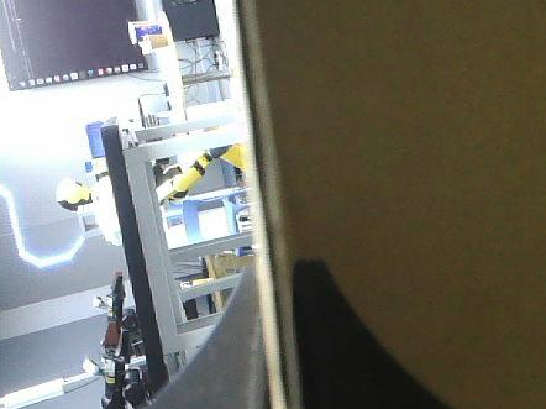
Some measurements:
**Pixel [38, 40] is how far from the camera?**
4.41 m.

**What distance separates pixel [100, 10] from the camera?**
4.43 m.

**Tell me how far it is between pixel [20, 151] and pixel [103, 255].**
1.04 m.

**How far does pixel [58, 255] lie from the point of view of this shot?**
4.94 m.

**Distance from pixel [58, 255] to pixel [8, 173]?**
0.75 m.

